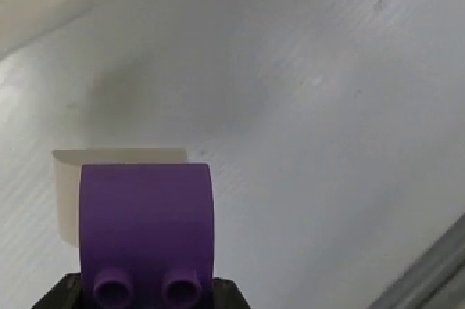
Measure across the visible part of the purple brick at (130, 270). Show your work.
Real size ≈ 3.1 cm
Edges: (81, 270), (211, 270)
Size in the image = 211 − 81 = 130 px
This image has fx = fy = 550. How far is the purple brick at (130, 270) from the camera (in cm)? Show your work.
Distance from the camera = focal length × real size / size in the image = 550 × 3.1 / 130 = 13.1 cm
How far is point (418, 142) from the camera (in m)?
0.264
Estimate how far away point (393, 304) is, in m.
0.304
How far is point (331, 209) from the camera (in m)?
0.272
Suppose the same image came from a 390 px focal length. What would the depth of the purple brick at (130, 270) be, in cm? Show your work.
Distance from the camera = focal length × real size / size in the image = 390 × 3.1 / 130 = 9.3 cm
